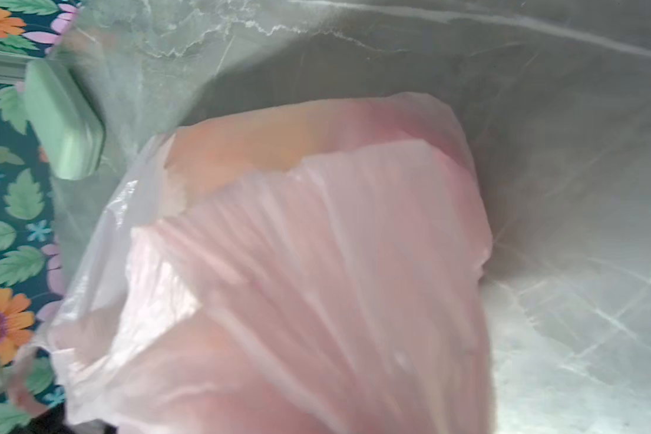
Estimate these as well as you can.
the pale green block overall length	16.5 cm
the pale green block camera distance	45.3 cm
